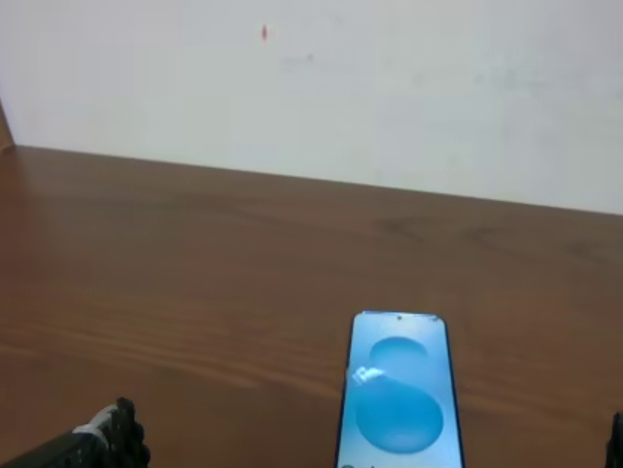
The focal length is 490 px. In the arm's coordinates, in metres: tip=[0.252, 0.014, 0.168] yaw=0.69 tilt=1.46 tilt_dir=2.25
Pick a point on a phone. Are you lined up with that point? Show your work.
Phone: pixel (400, 467)
Spot straight below the gripper: below the picture
Offset right in the picture ~ 0.025 m
Offset up in the picture ~ 0.114 m
Picture right, in the arm's axes = (cos(yaw), sin(yaw)) = (cos(0.69), sin(0.69)) = (0.771, 0.637)
Picture up, in the arm's axes = (-sin(yaw), cos(yaw)) = (-0.637, 0.771)
Move = offset right * picture right + offset up * picture up = 0.025 * (0.771, 0.637) + 0.114 * (-0.637, 0.771) = (-0.053, 0.104) m
Goal = tip + move = (0.252, 0.014) + (-0.053, 0.104) = (0.199, 0.118) m
Length of the move = sqrt((-0.053)**2 + 0.104**2) = 0.117 m
Lined up (within 0.02 m)? 0.117 >= 0.02, so no
